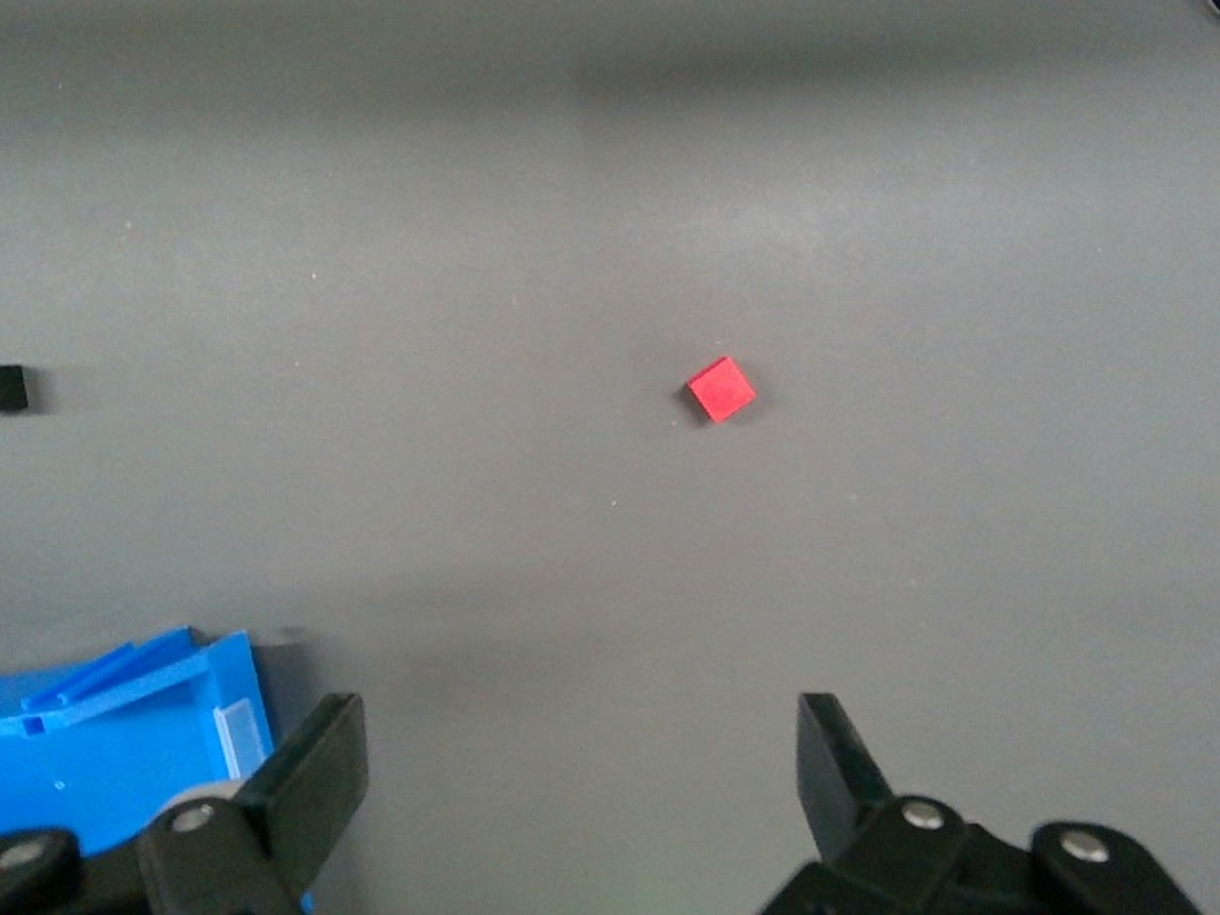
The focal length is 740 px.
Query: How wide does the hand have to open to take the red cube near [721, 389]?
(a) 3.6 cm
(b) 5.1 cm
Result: (a)
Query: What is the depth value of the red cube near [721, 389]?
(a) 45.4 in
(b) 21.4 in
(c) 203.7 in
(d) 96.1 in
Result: (b)
